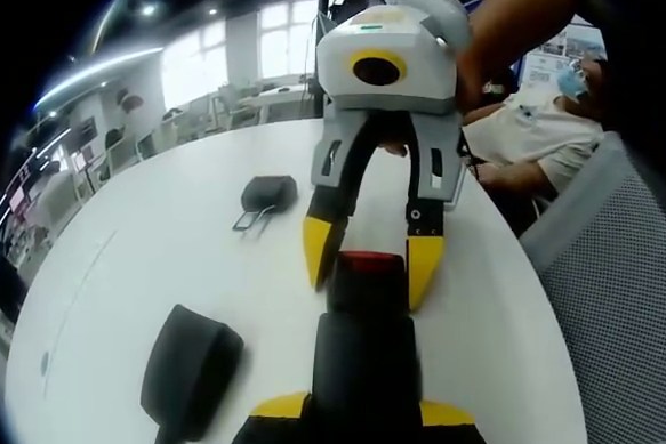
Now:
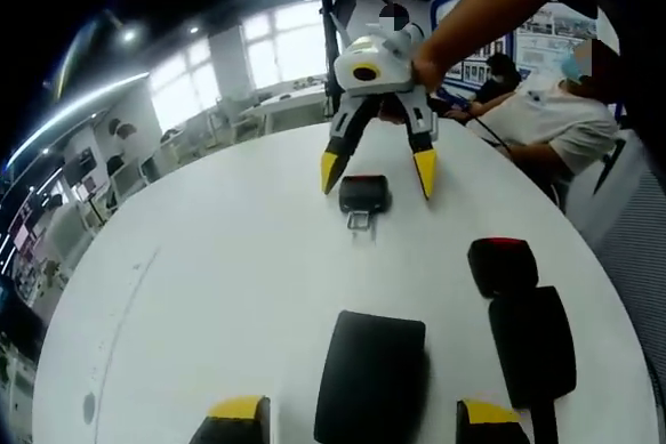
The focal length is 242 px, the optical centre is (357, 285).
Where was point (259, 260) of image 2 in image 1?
[168, 252]
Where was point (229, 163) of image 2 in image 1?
[194, 154]
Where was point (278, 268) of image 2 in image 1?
[177, 261]
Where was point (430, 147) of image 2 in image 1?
moved
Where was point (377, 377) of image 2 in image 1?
[179, 367]
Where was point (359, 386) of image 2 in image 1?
[166, 371]
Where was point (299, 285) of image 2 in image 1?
[184, 278]
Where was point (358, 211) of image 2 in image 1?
[259, 212]
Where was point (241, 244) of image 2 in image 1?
[163, 236]
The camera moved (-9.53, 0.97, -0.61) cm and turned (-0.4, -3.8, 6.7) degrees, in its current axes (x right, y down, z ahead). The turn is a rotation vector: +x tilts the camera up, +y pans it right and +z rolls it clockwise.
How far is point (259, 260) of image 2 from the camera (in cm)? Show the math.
Match in image 1: (168, 252)
Lens distortion: too large to triangulate
Estimated depth ≈ 21.4 cm
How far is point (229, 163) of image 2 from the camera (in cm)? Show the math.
Match in image 1: (194, 154)
Lens distortion: too large to triangulate
Estimated depth ≈ 43.0 cm
